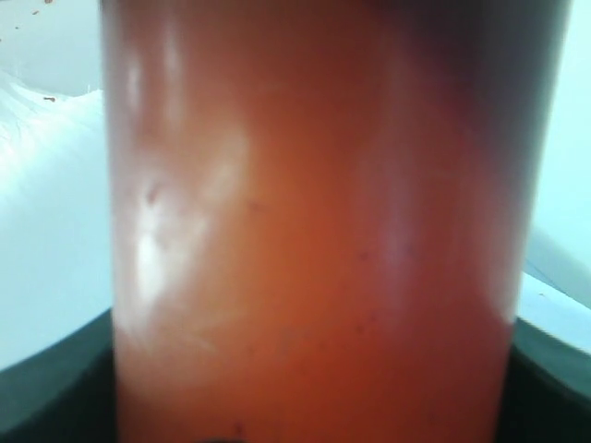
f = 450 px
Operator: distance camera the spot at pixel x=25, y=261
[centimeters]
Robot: ~41.4 centimeters
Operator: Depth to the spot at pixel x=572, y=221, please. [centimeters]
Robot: ~43.3 centimeters
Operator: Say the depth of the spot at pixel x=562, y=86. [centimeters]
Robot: ~29.7 centimeters
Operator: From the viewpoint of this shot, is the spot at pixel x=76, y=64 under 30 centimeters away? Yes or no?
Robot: no
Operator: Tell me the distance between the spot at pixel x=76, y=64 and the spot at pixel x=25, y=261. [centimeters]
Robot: ~20.1 centimeters
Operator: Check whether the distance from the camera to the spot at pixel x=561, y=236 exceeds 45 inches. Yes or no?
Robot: no
